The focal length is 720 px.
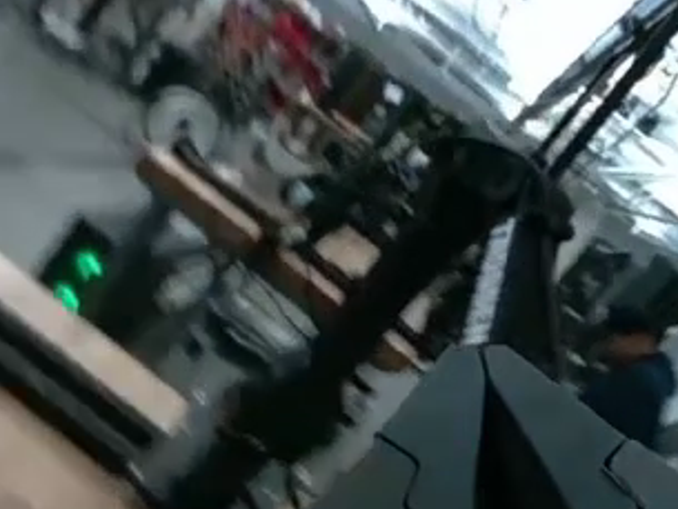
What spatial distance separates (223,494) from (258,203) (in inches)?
52.06

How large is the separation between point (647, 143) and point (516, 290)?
4.817 m

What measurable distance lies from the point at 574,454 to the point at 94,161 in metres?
4.522

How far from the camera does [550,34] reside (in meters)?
4.965

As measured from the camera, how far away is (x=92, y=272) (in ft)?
7.018

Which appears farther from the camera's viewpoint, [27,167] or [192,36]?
[192,36]

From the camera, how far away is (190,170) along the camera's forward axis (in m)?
1.799

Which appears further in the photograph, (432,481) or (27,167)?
(27,167)

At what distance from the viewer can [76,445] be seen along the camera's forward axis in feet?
2.095

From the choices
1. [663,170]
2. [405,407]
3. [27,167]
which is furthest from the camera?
[663,170]

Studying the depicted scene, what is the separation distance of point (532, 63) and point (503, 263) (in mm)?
4950

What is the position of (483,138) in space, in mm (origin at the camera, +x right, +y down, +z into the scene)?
(105, -83, 512)

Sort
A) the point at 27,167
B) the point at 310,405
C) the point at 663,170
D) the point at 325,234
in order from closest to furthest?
the point at 310,405
the point at 325,234
the point at 27,167
the point at 663,170

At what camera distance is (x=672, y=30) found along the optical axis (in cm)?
164.4

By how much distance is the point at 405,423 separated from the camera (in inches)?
3.02

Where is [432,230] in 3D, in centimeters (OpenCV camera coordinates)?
(7.4, -1.9, 55.8)

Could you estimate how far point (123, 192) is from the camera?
4.255 meters

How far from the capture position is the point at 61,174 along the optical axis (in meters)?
3.817

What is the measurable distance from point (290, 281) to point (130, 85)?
14.074 ft

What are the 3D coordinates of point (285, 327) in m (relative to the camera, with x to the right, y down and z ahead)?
(-0.197, 0.281, 2.801)

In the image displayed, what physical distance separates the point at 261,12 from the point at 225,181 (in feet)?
12.180

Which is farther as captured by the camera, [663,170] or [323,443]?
[663,170]

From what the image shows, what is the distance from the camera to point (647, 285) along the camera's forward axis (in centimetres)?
488.0
